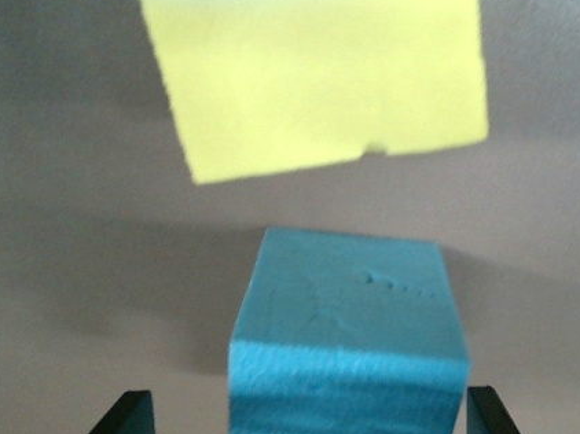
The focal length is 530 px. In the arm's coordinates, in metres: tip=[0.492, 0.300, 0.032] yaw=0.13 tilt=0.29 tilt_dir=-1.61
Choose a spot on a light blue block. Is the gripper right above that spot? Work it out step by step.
Light blue block: pixel (348, 377)
Going straight down, the gripper lands at: (311, 394)
Gap right in the picture ≈ 0.012 m
Gap up in the picture ≈ 0.026 m
Picture right, in the arm's axes = (cos(yaw), sin(yaw)) = (cos(0.13), sin(0.13)) = (0.992, 0.130)
Picture up, in the arm's axes = (-sin(yaw), cos(yaw)) = (-0.130, 0.992)
Move = gap right × picture right + gap up × picture up = 0.012 × (0.992, 0.130) + 0.026 × (-0.130, 0.992) = (0.009, 0.027) m
Goal = tip + move = (0.492, 0.300) + (0.009, 0.027) = (0.501, 0.327) m
Distance to move = √(0.009² + 0.027²) = 0.028 m
Lined up (within 0.02 m)? 0.028 ≥ 0.02, so no
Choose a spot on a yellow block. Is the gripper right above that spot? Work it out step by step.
Yellow block: pixel (316, 21)
Going straight down, the gripper lands at: (311, 394)
Gap right in the picture ≈ 0.003 m
Gap up in the picture ≈ 0.108 m
Picture right, in the arm's axes = (cos(yaw), sin(yaw)) = (cos(0.13), sin(0.13)) = (0.992, 0.130)
Picture up, in the arm's axes = (-sin(yaw), cos(yaw)) = (-0.130, 0.992)
Move = gap right × picture right + gap up × picture up = 0.003 × (0.992, 0.130) + 0.108 × (-0.130, 0.992) = (-0.011, 0.108) m
Goal = tip + move = (0.492, 0.300) + (-0.011, 0.108) = (0.481, 0.408) m
Distance to move = √((-0.011)² + 0.108²) = 0.109 m
Lined up (within 0.02 m)? 0.109 ≥ 0.02, so no
